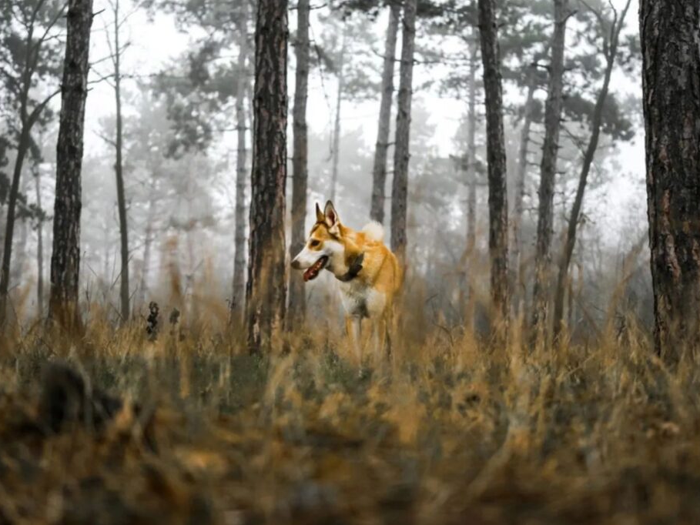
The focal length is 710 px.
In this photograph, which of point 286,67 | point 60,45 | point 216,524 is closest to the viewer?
point 216,524

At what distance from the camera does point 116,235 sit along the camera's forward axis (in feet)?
212

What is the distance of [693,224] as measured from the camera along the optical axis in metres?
5.22

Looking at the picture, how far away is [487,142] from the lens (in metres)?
11.1

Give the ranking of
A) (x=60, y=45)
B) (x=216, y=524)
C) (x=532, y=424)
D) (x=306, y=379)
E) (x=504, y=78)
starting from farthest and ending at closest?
(x=504, y=78) > (x=60, y=45) > (x=306, y=379) > (x=532, y=424) > (x=216, y=524)

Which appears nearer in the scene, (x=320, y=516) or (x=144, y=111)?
(x=320, y=516)

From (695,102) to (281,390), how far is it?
12.8ft

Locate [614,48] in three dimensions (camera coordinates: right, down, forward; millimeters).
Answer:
(5723, -4630, 15331)

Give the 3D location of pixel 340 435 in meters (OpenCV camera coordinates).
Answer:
(-0.03, 0.59, 2.42)

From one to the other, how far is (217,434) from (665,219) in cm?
419

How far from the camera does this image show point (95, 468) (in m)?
1.97

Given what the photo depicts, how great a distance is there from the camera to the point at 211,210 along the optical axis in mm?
55775

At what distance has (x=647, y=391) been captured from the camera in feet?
12.5

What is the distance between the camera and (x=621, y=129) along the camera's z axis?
28.2m

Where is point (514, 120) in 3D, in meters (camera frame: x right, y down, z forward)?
(7.86, -6.81, 33.91)

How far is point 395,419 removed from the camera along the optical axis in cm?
263

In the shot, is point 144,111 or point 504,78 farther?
point 144,111

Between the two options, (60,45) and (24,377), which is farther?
(60,45)

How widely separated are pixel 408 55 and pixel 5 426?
15.5 m

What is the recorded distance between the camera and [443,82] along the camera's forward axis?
112 feet

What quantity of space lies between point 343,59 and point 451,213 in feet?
87.7

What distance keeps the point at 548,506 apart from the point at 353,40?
41.7 metres

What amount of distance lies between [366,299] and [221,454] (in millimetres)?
4689
